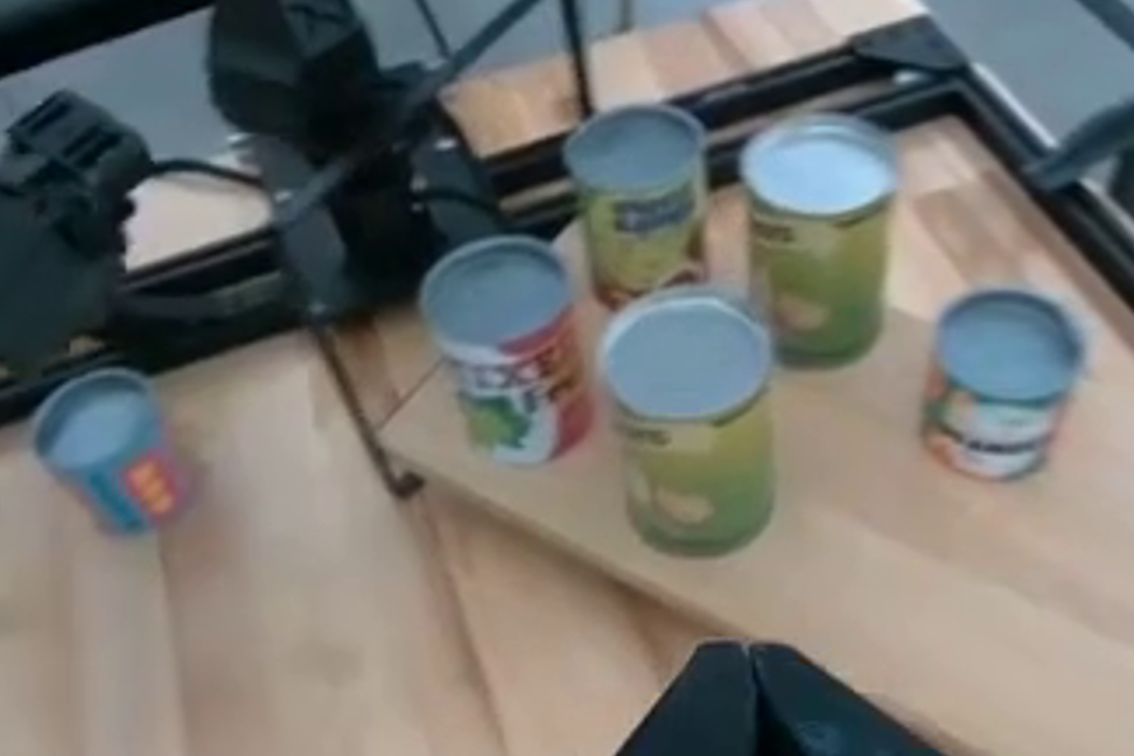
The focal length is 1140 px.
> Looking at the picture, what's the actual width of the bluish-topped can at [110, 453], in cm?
5.4 centimetres
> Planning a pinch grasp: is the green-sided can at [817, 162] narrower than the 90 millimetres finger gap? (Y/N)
Y
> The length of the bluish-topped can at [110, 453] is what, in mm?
86 millimetres
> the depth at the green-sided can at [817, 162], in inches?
19.6 inches
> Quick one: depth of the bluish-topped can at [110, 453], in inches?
21.9 inches
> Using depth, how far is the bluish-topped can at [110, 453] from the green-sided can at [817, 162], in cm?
36.4 centimetres
